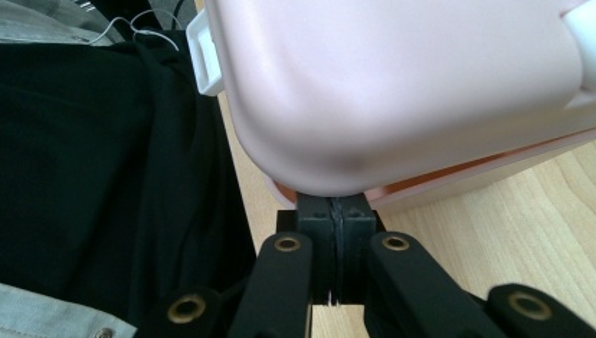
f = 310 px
The actual distance between the spot at (347, 145) and the spot at (589, 170) is close to 9.3 in.
The distance of the spot at (484, 243) from the box at pixel (395, 84) is about 7.5 in.
Between the spot at (472, 88) and the spot at (19, 291), the distance is 10.8 in.
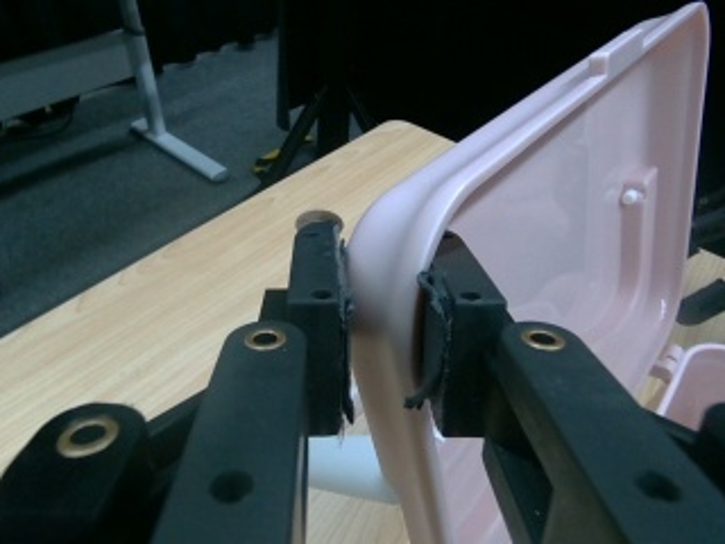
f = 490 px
The actual distance between the spot at (470, 404) and the spot at (338, 214) is close to 17.6 in.
The distance of the spot at (254, 39) from the spot at (96, 268) is about 63.5 in.
Between the spot at (232, 87) and the spot at (161, 400), the distance is 83.6 in.
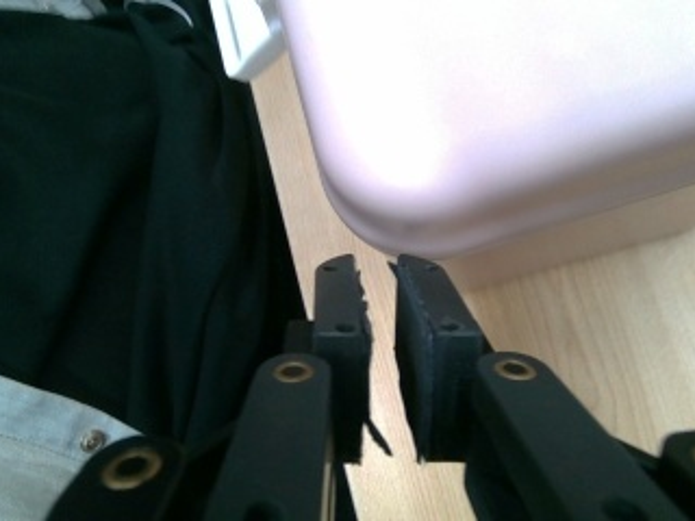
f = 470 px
The actual distance between the box at pixel (509, 98) and the spot at (313, 113) is close to 1.8 in.
The distance of the spot at (103, 146) from the spot at (276, 272) is about 4.7 in.
Between the spot at (517, 179) and the spot at (587, 207), the distance is 0.9 in.
